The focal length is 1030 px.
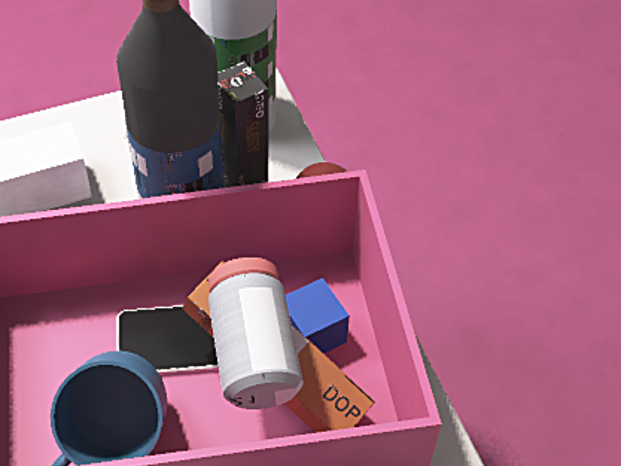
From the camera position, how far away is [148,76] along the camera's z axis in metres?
0.86

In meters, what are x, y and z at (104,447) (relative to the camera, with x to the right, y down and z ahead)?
(-0.181, 0.190, 0.906)

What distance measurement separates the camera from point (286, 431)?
93.1 cm

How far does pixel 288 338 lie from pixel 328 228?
20.7 centimetres

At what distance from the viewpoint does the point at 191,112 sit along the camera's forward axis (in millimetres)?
891

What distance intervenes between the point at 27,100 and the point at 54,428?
1326mm

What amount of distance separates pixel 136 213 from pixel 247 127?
13.6 centimetres

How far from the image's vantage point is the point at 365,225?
964mm

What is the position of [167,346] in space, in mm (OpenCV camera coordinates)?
(-134, 107, 969)

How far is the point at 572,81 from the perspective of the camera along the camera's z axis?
208.9 cm

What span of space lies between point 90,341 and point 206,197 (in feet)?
0.60

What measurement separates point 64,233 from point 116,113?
0.26 m

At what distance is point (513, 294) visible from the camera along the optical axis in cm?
177.9

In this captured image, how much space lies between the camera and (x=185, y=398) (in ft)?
3.10

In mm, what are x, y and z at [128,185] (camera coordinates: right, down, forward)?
(-195, -51, 1100)

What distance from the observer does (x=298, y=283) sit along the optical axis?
1027 millimetres

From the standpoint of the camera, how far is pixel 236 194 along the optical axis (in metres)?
0.95

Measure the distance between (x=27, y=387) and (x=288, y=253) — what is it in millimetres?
285
